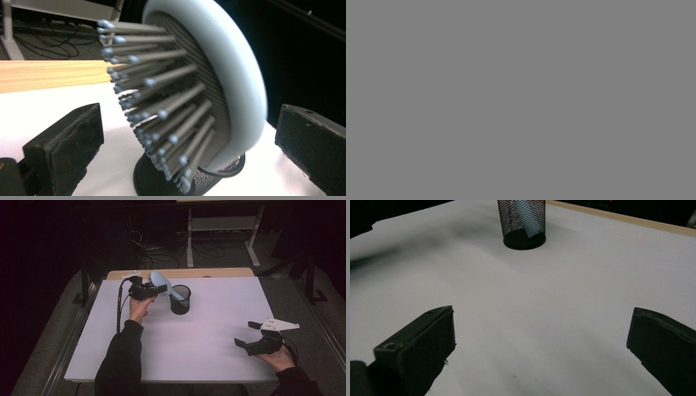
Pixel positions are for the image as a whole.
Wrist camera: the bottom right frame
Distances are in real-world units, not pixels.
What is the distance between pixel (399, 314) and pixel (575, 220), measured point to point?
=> around 377 mm
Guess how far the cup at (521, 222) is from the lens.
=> around 292 mm
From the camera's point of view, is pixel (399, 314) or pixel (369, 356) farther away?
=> pixel (399, 314)
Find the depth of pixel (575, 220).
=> around 394 mm
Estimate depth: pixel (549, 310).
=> around 211 mm
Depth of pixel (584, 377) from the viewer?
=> around 151 mm
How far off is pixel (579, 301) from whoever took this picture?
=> around 217 mm
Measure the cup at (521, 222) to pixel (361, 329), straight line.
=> around 266 mm
